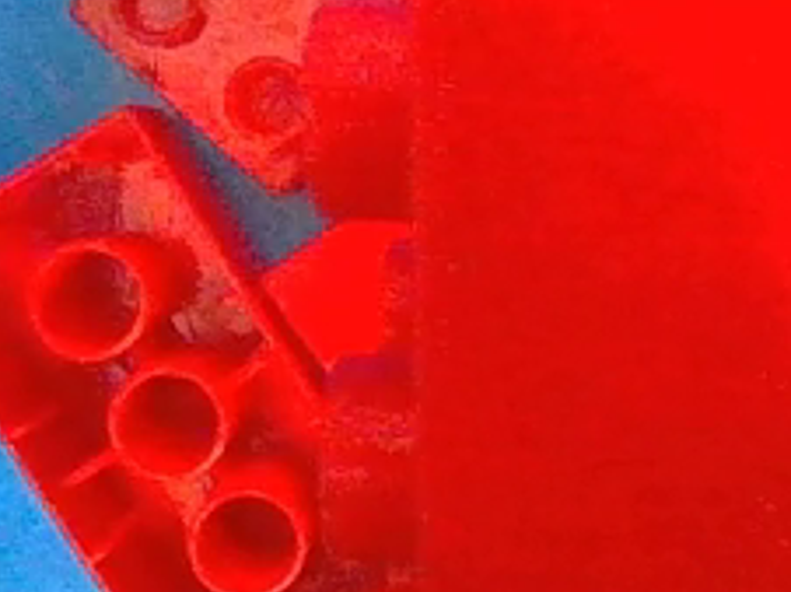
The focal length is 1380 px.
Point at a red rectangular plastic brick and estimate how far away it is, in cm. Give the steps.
Location: (92, 299)
Edges: (42, 496), (292, 340)
Span in the image = sqrt((292 - 42)**2 + (496 - 340)**2) = 295 px
Real span ~ 3.3 cm
Depth = focal length * real span / span in the image = 1380 * 3.3 / 295 = 15.4 cm
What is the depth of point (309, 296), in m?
0.149
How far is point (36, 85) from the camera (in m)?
0.170
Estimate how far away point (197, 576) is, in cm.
15.7
